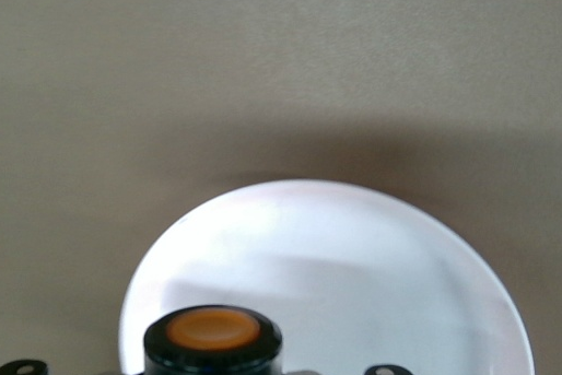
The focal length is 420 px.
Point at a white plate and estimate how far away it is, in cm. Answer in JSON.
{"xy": [366, 283], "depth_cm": 18.9}
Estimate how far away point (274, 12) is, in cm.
17.4
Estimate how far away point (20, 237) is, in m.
0.231
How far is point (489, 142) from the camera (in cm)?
16.7
